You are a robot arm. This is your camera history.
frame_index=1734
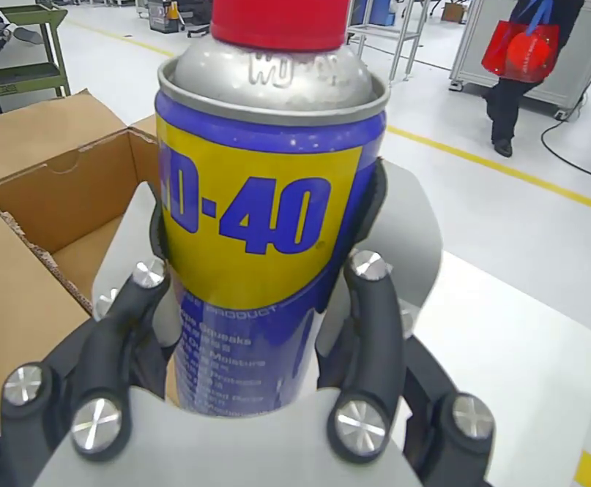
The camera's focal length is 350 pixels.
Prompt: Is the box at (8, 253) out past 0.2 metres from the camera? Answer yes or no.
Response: yes

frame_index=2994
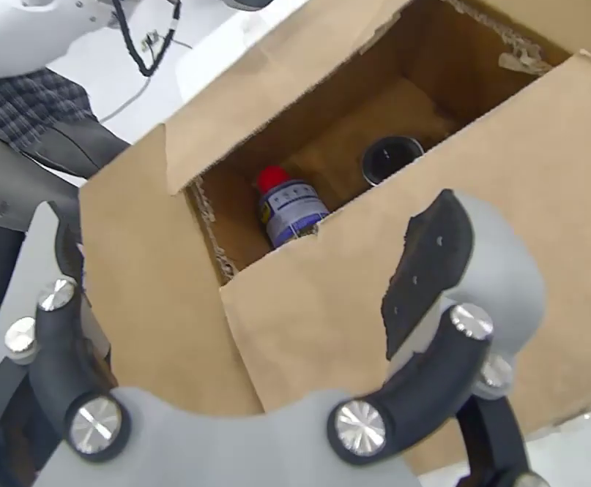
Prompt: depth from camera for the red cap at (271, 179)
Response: 0.371 metres

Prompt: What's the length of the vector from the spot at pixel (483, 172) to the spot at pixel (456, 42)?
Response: 0.136 metres

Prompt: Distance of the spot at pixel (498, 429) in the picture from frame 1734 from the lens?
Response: 0.423 metres

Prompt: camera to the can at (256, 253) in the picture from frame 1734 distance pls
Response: 0.091 metres

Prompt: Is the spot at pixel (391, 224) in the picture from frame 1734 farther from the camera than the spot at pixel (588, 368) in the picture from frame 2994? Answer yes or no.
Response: no

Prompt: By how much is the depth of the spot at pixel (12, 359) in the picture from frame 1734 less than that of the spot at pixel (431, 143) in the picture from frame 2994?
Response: 0.122 metres

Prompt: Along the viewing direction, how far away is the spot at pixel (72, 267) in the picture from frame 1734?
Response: 0.491 metres

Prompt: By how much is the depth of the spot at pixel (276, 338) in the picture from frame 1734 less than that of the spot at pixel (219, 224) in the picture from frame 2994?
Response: 0.152 metres

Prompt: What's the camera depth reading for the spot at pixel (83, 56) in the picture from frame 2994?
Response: 1.991 metres

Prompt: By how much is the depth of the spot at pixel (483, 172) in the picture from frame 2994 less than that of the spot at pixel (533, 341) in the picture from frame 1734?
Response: 0.327 metres

